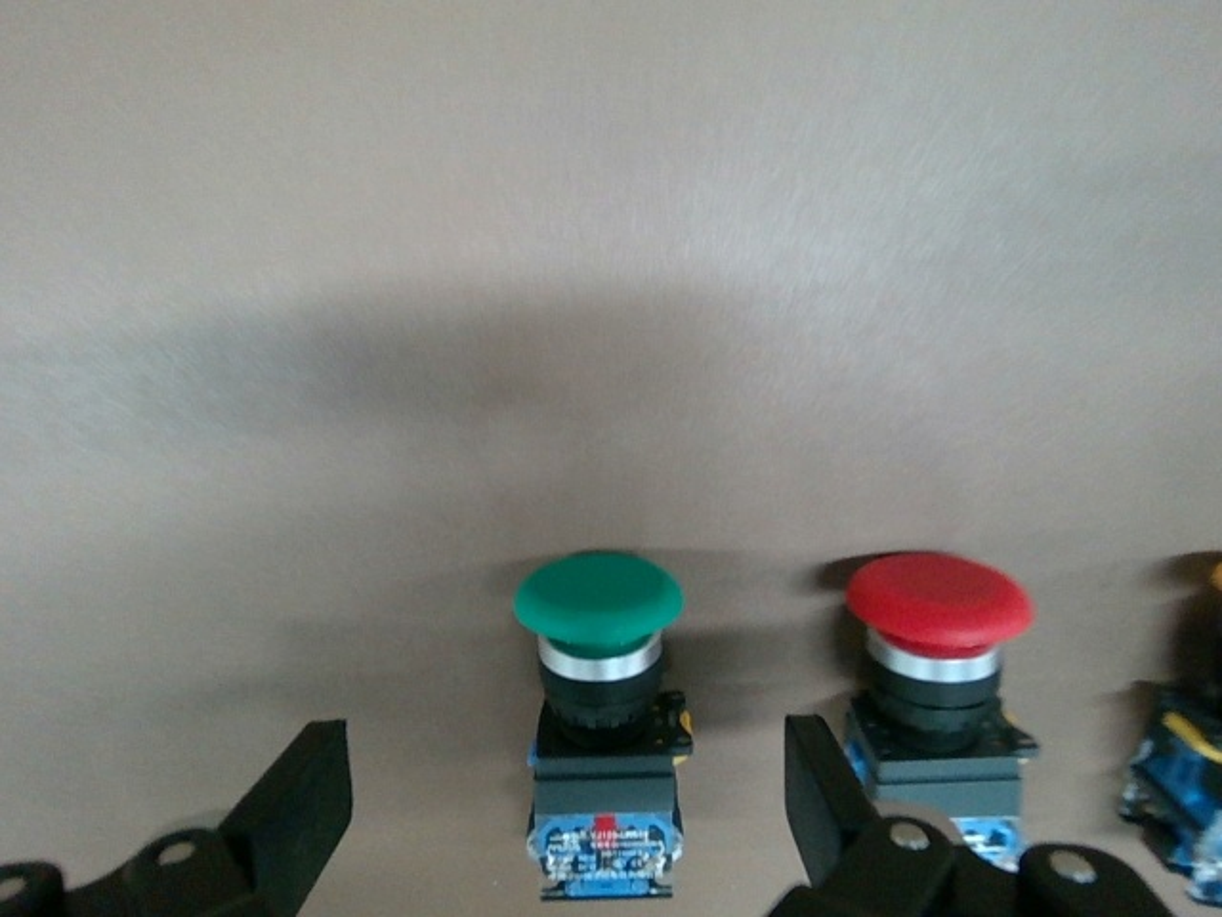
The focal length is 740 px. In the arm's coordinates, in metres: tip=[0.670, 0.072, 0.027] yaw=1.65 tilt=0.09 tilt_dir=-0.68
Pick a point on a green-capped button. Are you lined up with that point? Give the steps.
Green-capped button: pixel (602, 717)
Where the gripper would land: (569, 717)
Gap right in the image ≈ 0.007 m
Gap up in the image ≈ 0.000 m
Image right, in the arm's axes = (cos(yaw), sin(yaw)) = (cos(1.65), sin(1.65)) = (-0.079, 0.997)
Image up, in the arm's axes = (-sin(yaw), cos(yaw)) = (-0.997, -0.079)
Move = gap right · image right + gap up · image up = 0.007 · (-0.079, 0.997) + 0.000 · (-0.997, -0.079) = (-0.001, 0.007) m
New position = tip + move = (0.670, 0.072) + (-0.001, 0.007) = (0.669, 0.079) m
Length of the move = √((-0.001)² + 0.007²) = 0.007 m
Lined up (within 0.02 m)? 0.007 < 0.02, so yes
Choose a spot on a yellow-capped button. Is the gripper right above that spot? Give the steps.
Yellow-capped button: pixel (1188, 767)
Where the gripper would land: (569, 717)
Gap right in the image ≈ 0.146 m
Gap up in the image ≈ -0.016 m
Image right, in the arm's axes = (cos(yaw), sin(yaw)) = (cos(1.65), sin(1.65)) = (-0.079, 0.997)
Image up, in the arm's axes = (-sin(yaw), cos(yaw)) = (-0.997, -0.079)
Move = gap right · image right + gap up · image up = 0.146 · (-0.079, 0.997) + (-0.016) · (-0.997, -0.079) = (0.004, 0.147) m
New position = tip + move = (0.670, 0.072) + (0.004, 0.147) = (0.674, 0.219) m
Length of the move = √(0.004² + 0.147²) = 0.147 m
Lined up (within 0.02 m)? 0.147 ≥ 0.02, so no
